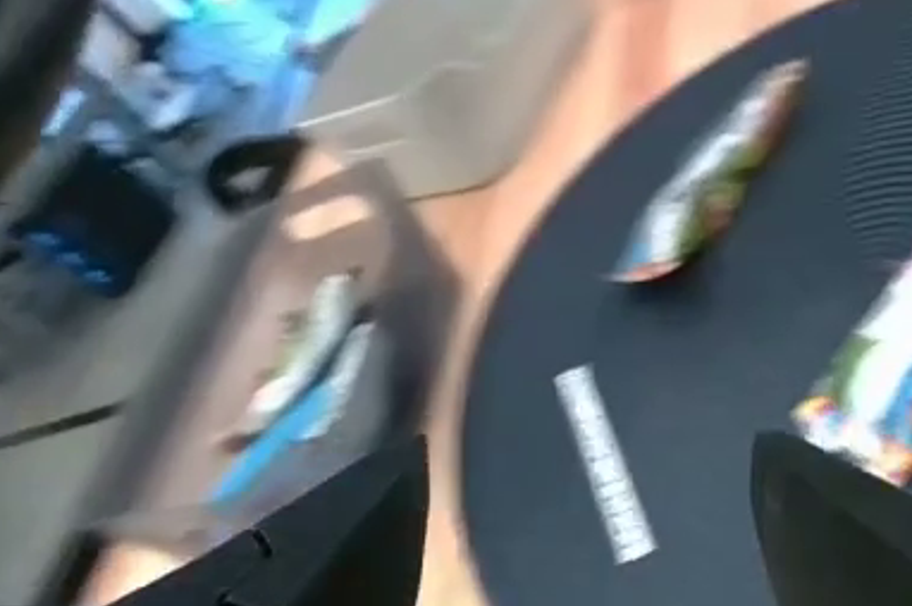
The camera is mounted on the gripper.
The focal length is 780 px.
[INFO] estimated width of the lone bar at (712,170): 3 cm
[INFO] range to the strip at (605,466): 31 cm
[INFO] depth to the lone bar at (712,170): 35 cm
